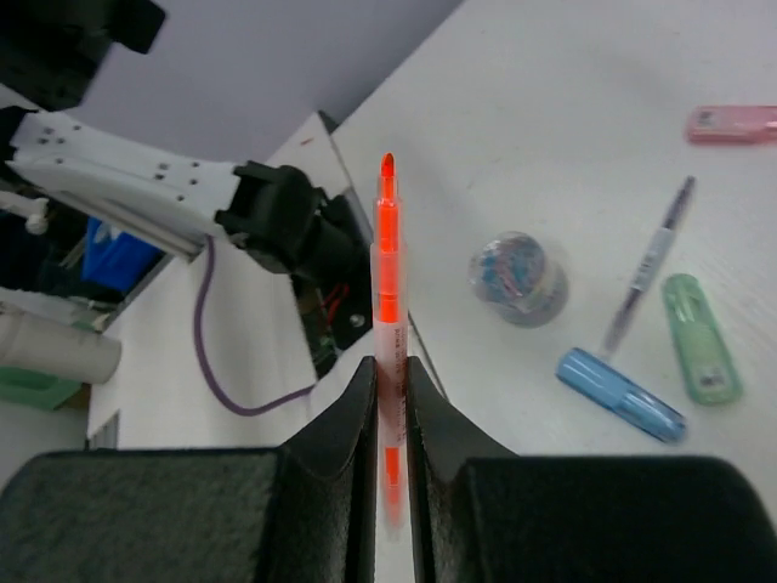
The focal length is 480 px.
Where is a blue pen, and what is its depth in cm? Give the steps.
Location: (578, 369)
Endpoints: (613, 412), (632, 381)
Span in pixels = √((632 - 613)² + (412 - 381)²) = 36 px
True span ≈ 2.3 cm
Depth = focal length · true span / span in pixels = 480 · 2.3 / 36 = 30.7 cm
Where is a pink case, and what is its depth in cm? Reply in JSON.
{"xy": [713, 124], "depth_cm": 33.1}
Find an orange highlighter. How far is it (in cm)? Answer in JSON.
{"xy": [386, 252], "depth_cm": 12.4}
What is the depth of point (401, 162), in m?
0.547
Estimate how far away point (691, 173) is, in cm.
34.0
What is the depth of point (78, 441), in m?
2.109
